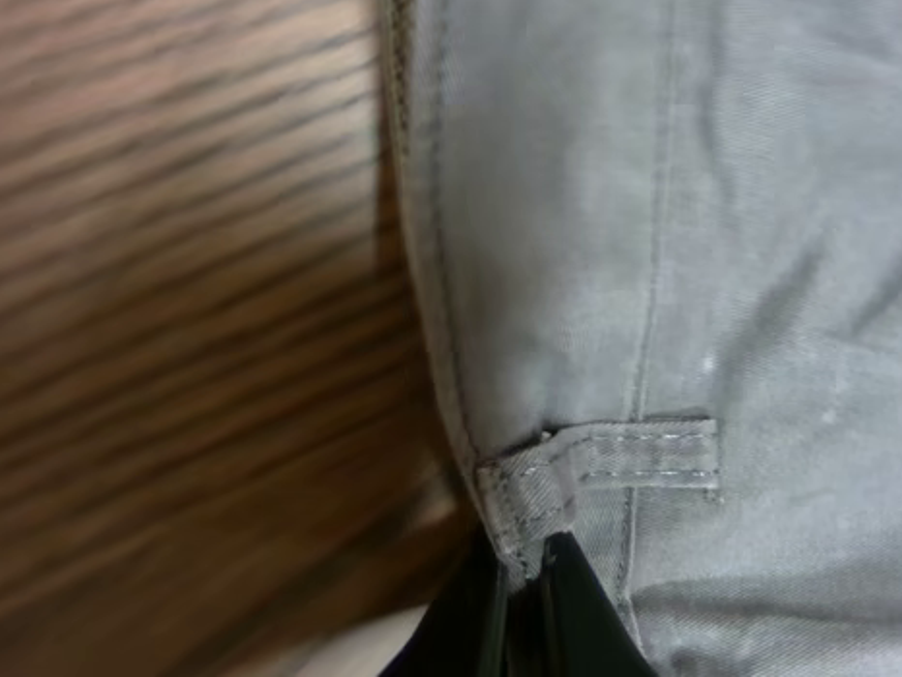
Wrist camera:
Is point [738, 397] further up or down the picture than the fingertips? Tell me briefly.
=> In the picture, point [738, 397] appears further up.
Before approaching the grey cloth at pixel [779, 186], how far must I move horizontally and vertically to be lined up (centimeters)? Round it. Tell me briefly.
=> It needs 4 cm to the right and 5 cm up.
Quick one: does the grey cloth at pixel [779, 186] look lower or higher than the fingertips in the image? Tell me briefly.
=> The grey cloth at pixel [779, 186] is higher in the image.
